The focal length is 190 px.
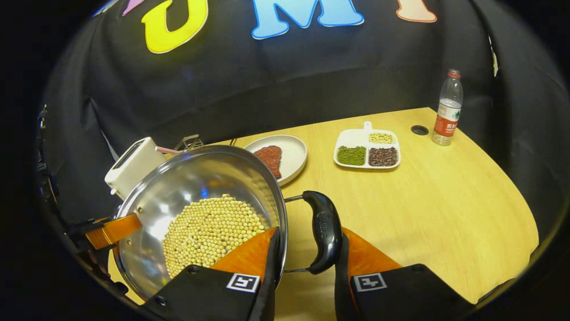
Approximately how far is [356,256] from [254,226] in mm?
138

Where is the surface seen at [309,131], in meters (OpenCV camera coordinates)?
(0.079, -0.108, 0.586)

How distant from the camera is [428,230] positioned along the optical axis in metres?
0.219

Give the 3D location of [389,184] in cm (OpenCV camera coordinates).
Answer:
(21.6, 5.9, 33.3)

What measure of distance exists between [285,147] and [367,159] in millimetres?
236

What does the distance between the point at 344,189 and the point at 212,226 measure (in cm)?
26.6

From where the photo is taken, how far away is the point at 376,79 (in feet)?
1.662

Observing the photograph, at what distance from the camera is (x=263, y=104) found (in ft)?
1.996

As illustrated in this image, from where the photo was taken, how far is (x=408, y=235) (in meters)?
0.231

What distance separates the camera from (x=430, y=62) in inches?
16.20

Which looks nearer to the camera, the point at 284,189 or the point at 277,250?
the point at 277,250

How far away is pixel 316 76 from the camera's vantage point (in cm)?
52.8

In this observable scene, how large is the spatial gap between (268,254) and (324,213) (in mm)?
50

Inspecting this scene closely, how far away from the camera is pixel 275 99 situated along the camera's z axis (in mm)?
595

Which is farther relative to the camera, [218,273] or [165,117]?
[165,117]

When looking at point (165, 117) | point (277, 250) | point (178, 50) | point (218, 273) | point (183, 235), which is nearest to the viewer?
point (218, 273)

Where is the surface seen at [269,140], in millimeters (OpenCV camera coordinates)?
(-48, -68, 544)

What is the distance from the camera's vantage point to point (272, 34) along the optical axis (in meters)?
0.436

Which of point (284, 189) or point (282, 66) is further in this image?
point (282, 66)

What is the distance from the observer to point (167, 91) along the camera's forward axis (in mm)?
560

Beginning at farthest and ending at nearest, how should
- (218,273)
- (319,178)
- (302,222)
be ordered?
1. (319,178)
2. (302,222)
3. (218,273)

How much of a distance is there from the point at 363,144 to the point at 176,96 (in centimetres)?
69.0

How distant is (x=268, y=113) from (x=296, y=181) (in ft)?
1.104
